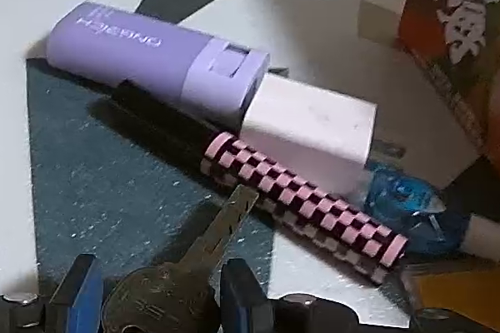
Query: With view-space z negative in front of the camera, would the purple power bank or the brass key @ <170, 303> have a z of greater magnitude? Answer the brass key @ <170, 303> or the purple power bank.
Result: The purple power bank.
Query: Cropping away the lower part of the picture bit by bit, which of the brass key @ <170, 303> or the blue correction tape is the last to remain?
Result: The blue correction tape.
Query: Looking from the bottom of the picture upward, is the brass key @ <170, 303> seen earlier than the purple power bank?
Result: Yes.
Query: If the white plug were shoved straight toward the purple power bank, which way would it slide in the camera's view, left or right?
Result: Left.
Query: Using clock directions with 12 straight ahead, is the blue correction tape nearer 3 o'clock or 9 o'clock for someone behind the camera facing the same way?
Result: 3 o'clock.
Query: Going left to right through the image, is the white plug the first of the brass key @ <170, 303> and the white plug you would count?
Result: No.
